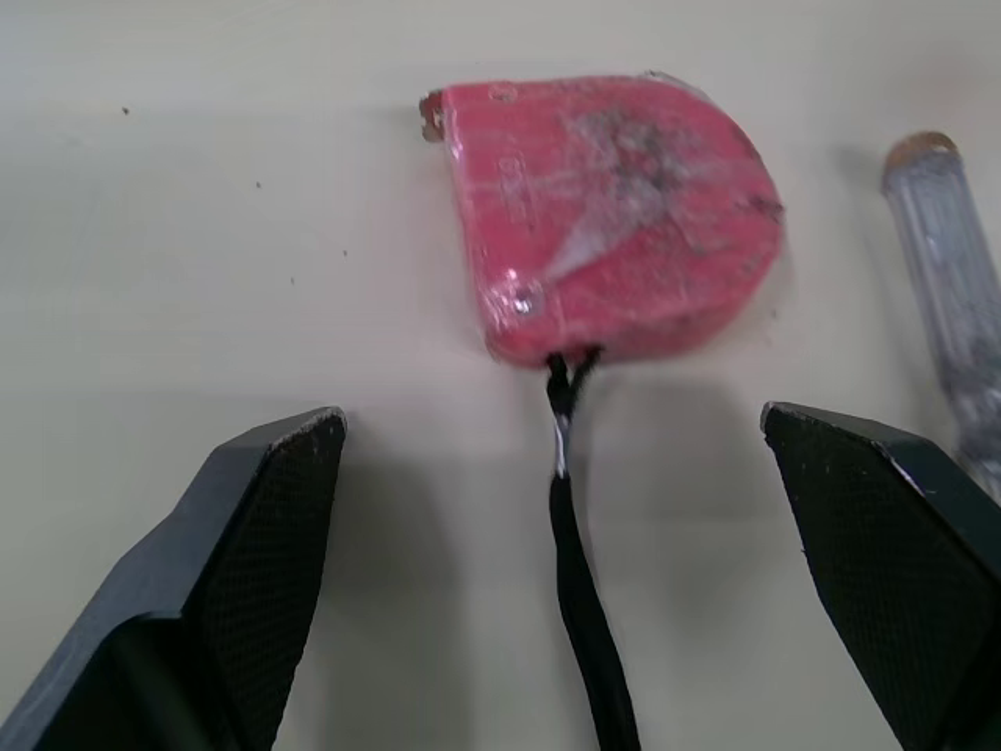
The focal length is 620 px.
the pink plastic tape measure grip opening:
5.7 cm
